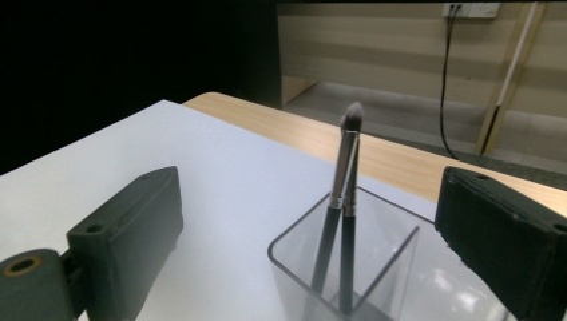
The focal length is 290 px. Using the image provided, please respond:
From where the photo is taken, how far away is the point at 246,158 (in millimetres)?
361

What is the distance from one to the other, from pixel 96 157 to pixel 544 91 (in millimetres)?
1390

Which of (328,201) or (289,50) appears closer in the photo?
(328,201)

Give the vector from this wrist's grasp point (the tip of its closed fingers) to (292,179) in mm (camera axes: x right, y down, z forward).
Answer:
(1, 15, 205)

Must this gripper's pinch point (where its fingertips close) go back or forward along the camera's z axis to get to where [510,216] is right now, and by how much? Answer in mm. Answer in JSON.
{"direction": "back", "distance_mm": 44}

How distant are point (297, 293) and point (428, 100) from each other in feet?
5.816

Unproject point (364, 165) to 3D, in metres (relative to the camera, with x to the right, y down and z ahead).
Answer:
(0.099, 0.006, 0.353)

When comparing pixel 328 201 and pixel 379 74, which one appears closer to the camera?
pixel 328 201

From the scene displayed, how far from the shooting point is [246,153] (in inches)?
14.56

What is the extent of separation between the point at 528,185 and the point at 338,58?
4.241 ft

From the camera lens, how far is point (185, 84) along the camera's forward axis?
1029mm

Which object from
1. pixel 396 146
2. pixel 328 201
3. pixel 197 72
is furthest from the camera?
pixel 197 72

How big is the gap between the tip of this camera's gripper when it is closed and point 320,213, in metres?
0.041

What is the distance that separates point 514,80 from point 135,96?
1.344 m

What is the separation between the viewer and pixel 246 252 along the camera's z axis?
0.818 feet

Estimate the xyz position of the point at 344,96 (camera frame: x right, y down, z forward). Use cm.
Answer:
(40.2, -41.2, 190.5)

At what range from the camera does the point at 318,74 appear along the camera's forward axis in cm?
160.1

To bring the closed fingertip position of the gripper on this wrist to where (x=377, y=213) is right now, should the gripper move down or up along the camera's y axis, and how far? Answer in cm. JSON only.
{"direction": "down", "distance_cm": 2.1}

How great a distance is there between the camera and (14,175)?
1.310ft

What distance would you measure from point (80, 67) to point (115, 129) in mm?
441

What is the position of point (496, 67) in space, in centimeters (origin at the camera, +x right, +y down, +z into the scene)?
(81.3, -35.1, 109.7)

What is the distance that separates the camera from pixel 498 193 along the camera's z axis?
7.6 cm

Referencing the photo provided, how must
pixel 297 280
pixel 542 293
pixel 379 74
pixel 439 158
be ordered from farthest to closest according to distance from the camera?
1. pixel 379 74
2. pixel 439 158
3. pixel 297 280
4. pixel 542 293

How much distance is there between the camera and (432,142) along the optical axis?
1468 mm

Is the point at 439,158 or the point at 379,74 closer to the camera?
the point at 439,158

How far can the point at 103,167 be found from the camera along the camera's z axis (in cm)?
38.7

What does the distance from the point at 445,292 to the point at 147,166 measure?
35.0 centimetres
